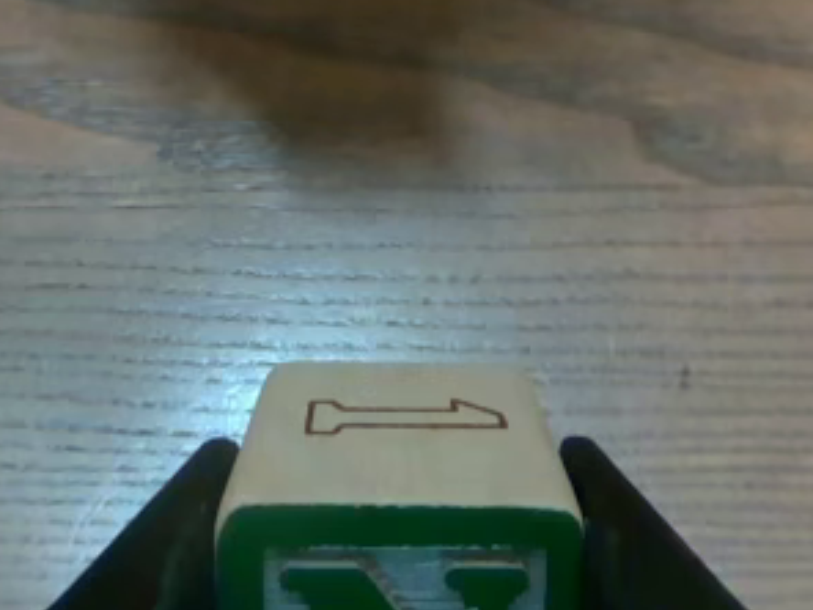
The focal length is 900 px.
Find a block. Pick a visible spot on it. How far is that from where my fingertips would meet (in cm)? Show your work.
Where the fingertips would meet: at (374, 492), depth ≈ 9.5 cm
Block: at (396, 515), depth ≈ 7.0 cm
Ahead = object depth - fingertip depth = 7.0 - 9.5 = -2.5 cm
Right of the fingertips ≈ 0.2 cm
Down from the fingertips ≈ -0.7 cm
Total distance = √(ahead² + right² + down²) = √((-2.5)² + 0.2² + (-0.7)²) = 2.6 cm
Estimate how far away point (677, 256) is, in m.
0.157
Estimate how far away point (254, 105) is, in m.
0.144
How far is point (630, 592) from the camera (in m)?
0.065
